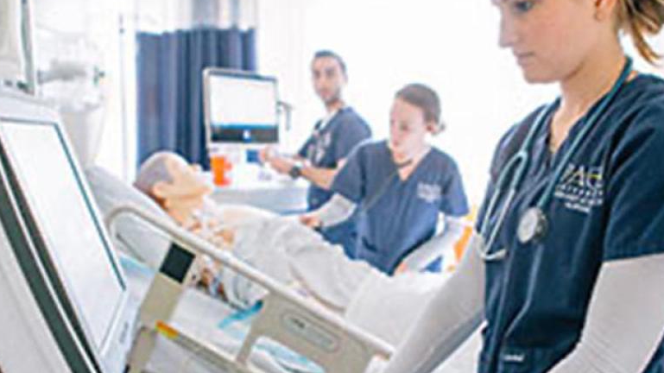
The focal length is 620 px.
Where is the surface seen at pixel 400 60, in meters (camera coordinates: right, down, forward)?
(0.50, -0.92, 4.51)

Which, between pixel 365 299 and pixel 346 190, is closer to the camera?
pixel 365 299

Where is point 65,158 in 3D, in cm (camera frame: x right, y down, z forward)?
(-36, -4, 84)

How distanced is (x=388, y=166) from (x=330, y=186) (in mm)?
382

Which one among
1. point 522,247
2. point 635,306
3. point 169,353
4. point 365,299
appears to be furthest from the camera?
point 365,299

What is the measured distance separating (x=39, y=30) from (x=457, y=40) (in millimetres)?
2944

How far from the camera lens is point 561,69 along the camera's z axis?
765mm

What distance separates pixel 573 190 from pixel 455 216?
1870 millimetres

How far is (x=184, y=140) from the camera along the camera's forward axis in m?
4.14

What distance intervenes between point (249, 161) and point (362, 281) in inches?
99.1

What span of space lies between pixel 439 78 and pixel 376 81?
1.48 feet

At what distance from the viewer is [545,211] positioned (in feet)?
2.56

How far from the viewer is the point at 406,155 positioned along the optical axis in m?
2.61

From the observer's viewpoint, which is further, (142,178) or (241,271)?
(142,178)

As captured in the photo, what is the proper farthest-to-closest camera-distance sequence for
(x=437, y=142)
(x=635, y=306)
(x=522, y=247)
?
(x=437, y=142), (x=522, y=247), (x=635, y=306)

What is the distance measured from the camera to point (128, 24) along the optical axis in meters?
3.95

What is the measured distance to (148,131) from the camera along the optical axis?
13.6 ft

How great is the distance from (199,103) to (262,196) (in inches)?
42.5

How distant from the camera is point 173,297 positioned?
52.4 inches

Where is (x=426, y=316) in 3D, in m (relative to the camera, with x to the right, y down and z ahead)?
(0.14, 0.19, 0.95)

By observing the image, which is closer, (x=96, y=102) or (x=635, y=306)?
(x=635, y=306)

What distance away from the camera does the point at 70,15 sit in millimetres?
2839

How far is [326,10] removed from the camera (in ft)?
15.2
